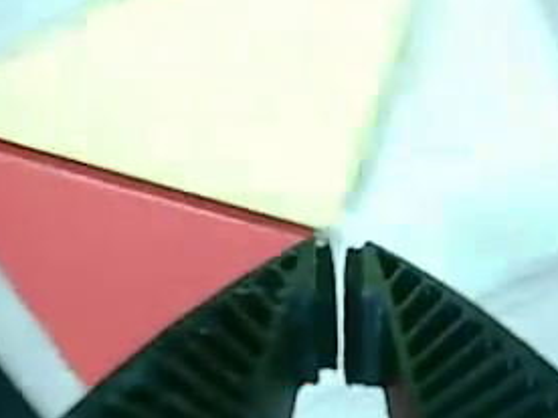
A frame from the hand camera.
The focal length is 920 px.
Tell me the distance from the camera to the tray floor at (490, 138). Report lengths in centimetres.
The distance from the camera to the tray floor at (490, 138) is 14.9 cm.
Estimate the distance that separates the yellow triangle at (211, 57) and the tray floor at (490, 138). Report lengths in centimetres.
The yellow triangle at (211, 57) and the tray floor at (490, 138) sit about 4.7 cm from each other.
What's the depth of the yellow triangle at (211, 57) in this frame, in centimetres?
The z-distance from the camera to the yellow triangle at (211, 57) is 14.2 cm.
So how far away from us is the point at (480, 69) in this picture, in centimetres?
Measured from the camera, the point at (480, 69) is 14.4 cm away.
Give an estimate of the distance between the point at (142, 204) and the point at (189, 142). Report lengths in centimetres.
Straight-line distance, the point at (142, 204) to the point at (189, 142): 1.3 cm.
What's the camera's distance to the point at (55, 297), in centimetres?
Measured from the camera, the point at (55, 297) is 16.0 cm away.
